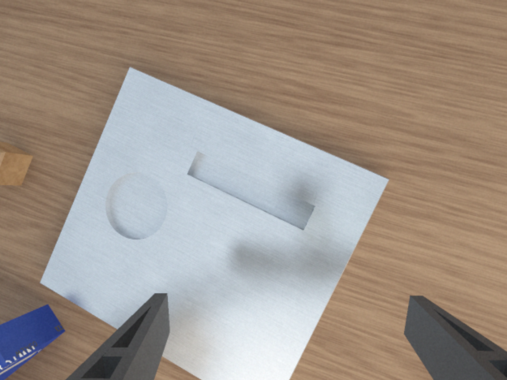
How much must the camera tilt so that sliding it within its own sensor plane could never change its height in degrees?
9
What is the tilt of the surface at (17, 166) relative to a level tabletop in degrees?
90
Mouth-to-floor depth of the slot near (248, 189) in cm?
0.7
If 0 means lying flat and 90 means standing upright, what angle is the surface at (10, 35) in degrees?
0
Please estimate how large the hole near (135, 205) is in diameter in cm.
3.8
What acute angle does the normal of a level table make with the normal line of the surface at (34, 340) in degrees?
90
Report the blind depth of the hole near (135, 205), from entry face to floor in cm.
0.4
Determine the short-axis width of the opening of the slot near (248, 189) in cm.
1.4
